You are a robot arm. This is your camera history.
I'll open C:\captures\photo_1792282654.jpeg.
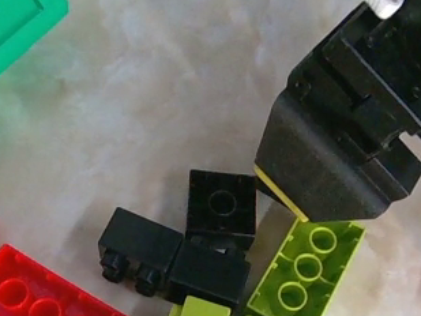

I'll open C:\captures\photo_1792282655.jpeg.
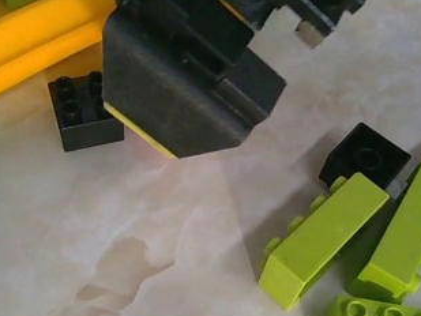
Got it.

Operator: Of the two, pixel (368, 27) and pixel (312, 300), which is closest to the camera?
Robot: pixel (312, 300)
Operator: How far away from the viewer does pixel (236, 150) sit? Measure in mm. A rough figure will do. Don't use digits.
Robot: two hundred eighty-nine millimetres
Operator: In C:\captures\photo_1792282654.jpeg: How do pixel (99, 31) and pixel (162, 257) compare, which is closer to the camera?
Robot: pixel (162, 257)
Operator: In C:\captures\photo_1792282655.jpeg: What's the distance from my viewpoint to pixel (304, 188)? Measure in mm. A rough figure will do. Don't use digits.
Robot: two hundred seventy-nine millimetres
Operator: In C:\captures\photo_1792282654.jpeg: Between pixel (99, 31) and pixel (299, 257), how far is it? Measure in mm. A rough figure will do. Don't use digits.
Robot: one hundred seventy-nine millimetres
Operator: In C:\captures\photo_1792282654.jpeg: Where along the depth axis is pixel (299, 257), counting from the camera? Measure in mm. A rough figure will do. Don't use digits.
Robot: two hundred thirty-nine millimetres
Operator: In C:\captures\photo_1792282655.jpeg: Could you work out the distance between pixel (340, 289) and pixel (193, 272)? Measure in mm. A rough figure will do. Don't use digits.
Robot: seventy millimetres
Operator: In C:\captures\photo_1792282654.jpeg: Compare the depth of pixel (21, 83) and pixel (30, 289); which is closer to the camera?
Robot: pixel (30, 289)
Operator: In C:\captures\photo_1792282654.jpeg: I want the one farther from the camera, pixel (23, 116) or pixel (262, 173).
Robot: pixel (23, 116)
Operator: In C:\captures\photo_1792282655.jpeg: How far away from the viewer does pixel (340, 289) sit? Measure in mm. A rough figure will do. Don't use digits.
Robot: two hundred forty-six millimetres
